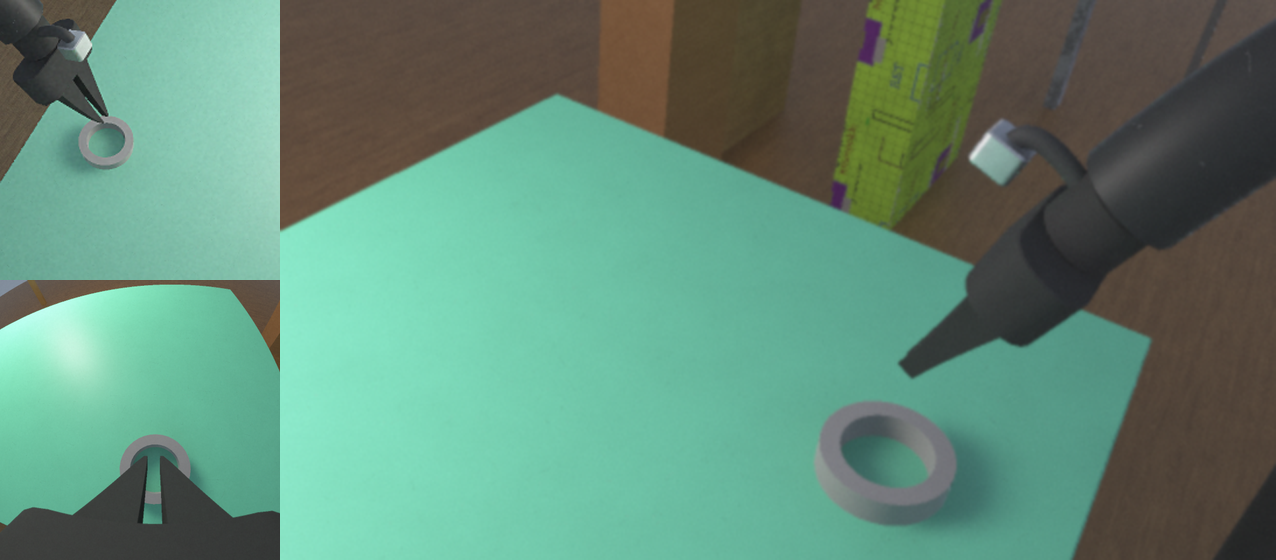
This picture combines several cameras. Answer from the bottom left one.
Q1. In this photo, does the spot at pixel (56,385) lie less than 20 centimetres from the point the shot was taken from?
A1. No.

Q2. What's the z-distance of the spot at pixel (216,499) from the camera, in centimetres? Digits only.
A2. 23.5

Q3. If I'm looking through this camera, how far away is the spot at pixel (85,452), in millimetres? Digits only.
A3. 287

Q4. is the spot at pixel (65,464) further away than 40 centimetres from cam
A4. No.

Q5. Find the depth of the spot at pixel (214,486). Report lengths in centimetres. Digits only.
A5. 24.3

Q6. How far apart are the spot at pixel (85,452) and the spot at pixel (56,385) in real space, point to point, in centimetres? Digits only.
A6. 17.6

